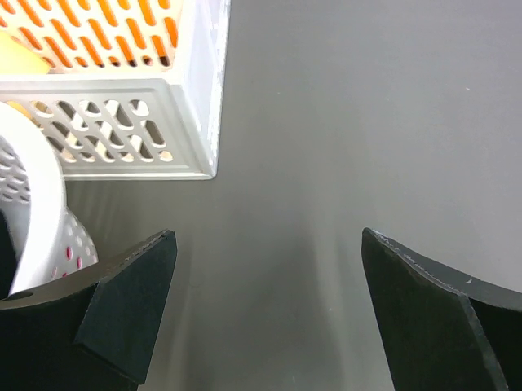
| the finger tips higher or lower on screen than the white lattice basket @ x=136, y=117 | lower |
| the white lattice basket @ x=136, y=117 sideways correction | 6.5cm to the left |
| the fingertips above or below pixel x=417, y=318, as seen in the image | above |
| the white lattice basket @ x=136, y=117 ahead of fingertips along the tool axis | 4.9cm |
